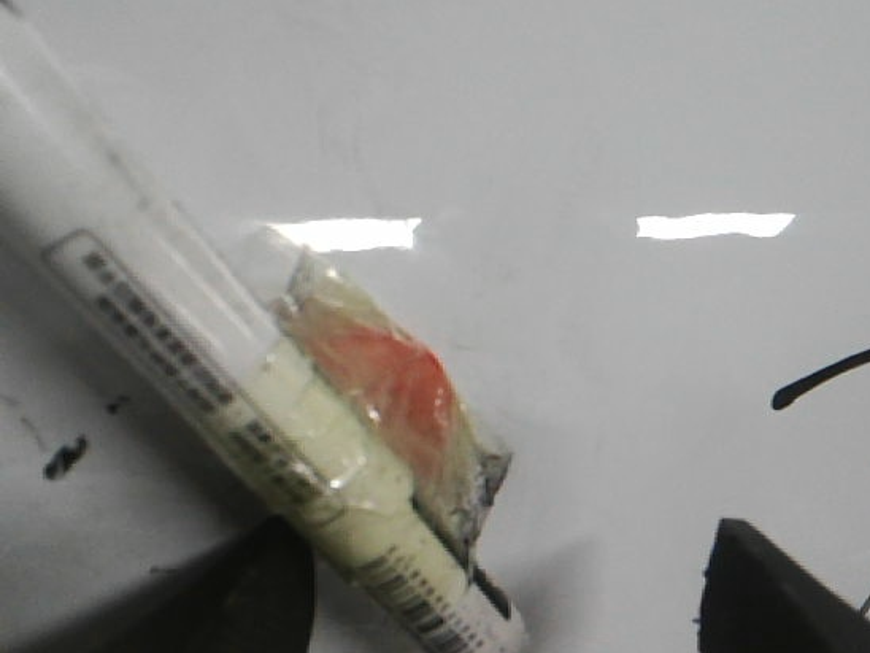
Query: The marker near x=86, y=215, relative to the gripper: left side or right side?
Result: left
